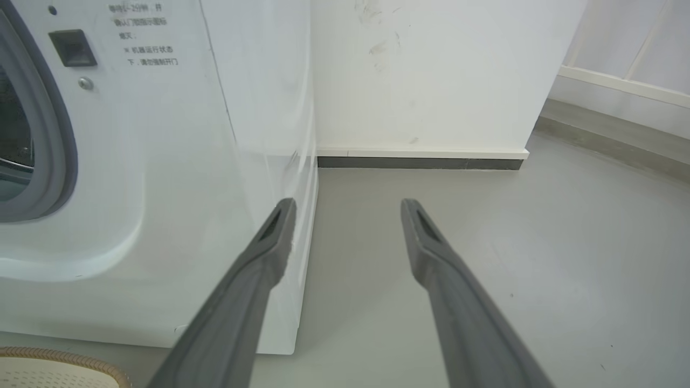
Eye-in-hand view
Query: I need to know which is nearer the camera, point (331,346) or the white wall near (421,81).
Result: Point (331,346), it seems.
